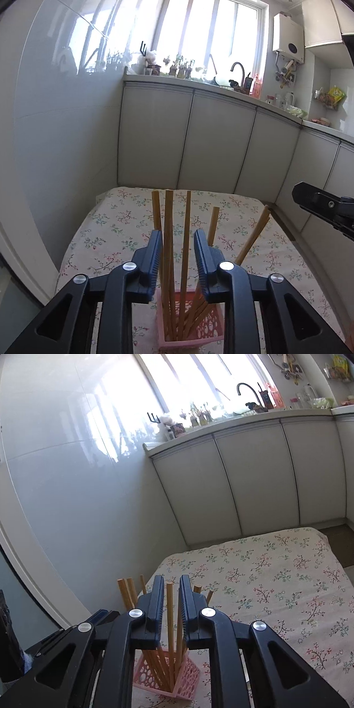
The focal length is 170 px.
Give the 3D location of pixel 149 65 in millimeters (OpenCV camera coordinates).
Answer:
(-244, -981, 1229)

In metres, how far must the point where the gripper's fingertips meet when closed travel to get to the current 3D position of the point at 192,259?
0.260

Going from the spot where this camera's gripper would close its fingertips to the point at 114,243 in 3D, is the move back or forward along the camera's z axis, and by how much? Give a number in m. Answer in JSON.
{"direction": "forward", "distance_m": 0.214}

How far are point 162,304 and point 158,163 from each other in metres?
0.915

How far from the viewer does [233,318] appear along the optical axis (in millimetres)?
44

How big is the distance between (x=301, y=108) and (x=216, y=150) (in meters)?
1.072

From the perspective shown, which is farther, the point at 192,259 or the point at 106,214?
the point at 106,214

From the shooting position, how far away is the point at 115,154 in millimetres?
961

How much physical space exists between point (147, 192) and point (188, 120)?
0.553 m

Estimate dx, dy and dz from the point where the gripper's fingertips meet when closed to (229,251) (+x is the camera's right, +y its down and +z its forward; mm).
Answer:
(133, 140, 251)

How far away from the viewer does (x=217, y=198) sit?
0.589 m

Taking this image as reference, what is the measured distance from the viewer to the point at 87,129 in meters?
0.547

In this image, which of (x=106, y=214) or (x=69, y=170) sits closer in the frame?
(x=106, y=214)

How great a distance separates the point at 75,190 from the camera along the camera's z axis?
51.5 centimetres

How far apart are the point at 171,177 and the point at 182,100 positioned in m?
0.481

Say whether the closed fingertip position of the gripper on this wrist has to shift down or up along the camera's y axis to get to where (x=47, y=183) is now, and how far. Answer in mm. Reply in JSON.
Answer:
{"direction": "up", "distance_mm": 37}

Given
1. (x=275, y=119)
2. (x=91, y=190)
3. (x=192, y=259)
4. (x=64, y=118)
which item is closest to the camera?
(x=192, y=259)

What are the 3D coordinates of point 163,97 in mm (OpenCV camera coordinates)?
(-78, -449, 875)

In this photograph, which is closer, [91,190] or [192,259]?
[192,259]

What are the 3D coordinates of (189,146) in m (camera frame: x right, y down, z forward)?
(0.070, -0.185, 0.995)

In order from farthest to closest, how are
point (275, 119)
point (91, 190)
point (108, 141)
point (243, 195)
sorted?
point (243, 195) → point (275, 119) → point (108, 141) → point (91, 190)

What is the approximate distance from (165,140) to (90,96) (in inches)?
21.28

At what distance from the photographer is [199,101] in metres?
0.889

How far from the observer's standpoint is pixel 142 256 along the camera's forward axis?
3.59 inches

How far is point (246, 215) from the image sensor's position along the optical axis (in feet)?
1.753

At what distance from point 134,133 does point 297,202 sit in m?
0.954

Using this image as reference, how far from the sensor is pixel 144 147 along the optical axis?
0.989 metres
